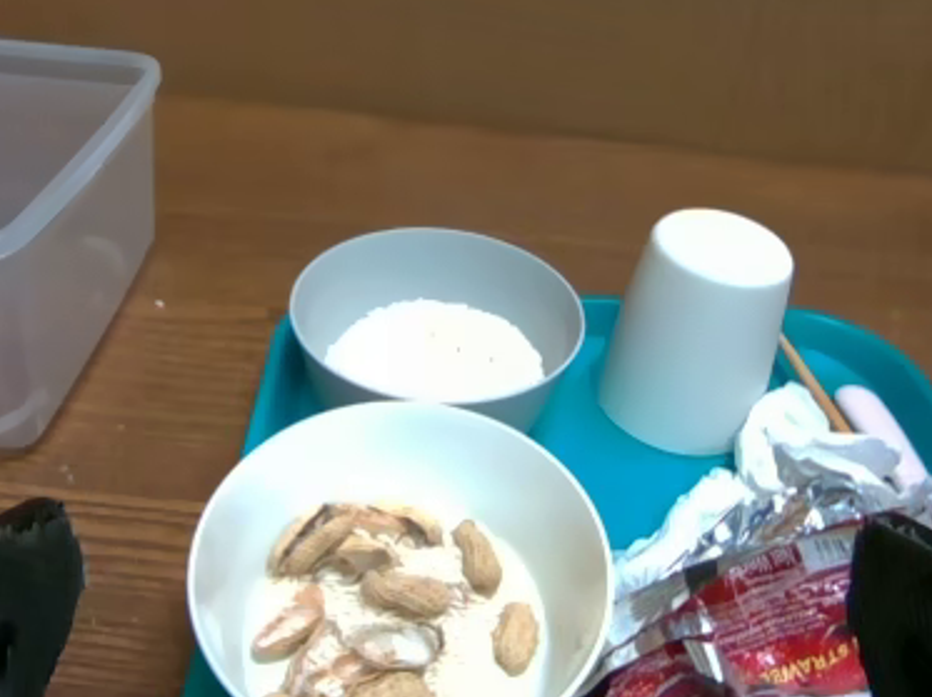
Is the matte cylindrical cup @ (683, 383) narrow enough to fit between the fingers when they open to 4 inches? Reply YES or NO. YES
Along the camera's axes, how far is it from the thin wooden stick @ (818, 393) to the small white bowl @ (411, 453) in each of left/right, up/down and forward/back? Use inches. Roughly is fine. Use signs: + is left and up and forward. (+7, +0, -3)
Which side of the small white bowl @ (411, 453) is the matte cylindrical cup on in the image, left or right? right
